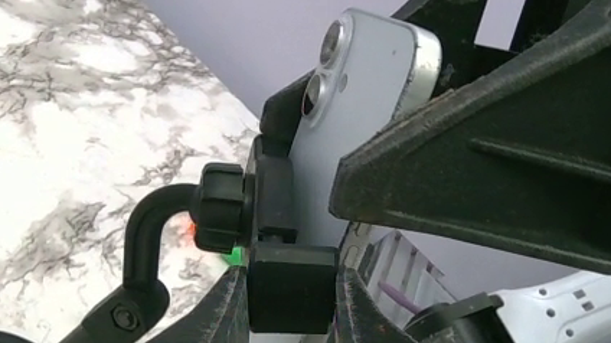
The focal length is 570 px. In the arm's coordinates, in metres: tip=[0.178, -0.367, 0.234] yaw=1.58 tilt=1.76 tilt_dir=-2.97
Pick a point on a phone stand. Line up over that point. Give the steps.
Phone stand: pixel (143, 274)
Where the gripper would land: (293, 280)
Gap right in the picture ~ -0.021 m
Gap up in the picture ~ 0.036 m
Picture right, in the arm's axes = (cos(yaw), sin(yaw)) = (cos(1.58), sin(1.58)) = (-0.009, 1.000)
Picture up, in the arm's axes = (-sin(yaw), cos(yaw)) = (-1.000, -0.009)
Move = gap right * picture right + gap up * picture up = -0.021 * (-0.009, 1.000) + 0.036 * (-1.000, -0.009) = (-0.036, -0.021) m
New position = tip + move = (0.178, -0.367) + (-0.036, -0.021) = (0.142, -0.388) m
Distance to move = sqrt((-0.036)**2 + (-0.021)**2) = 0.042 m
Already lined up (within 0.02 m)? 0.042 >= 0.02, so no
